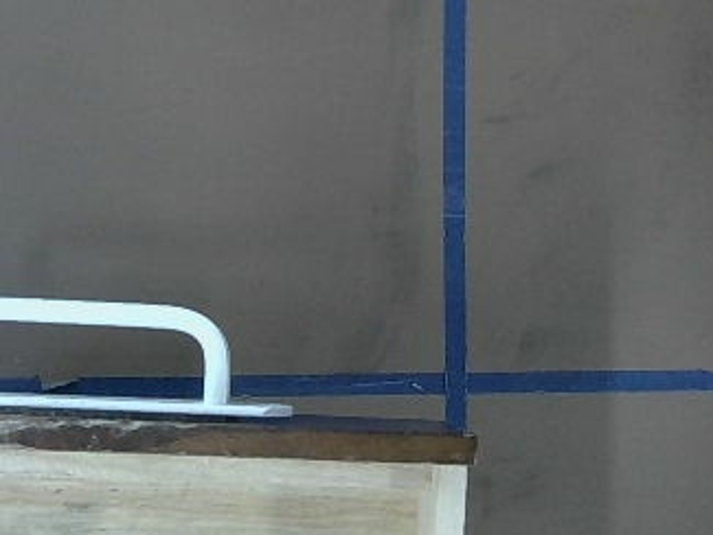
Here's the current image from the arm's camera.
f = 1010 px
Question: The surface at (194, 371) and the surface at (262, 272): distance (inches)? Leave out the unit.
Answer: 2.2

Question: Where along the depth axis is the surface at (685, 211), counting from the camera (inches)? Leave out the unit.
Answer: 18.5

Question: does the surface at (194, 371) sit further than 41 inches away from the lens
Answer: No

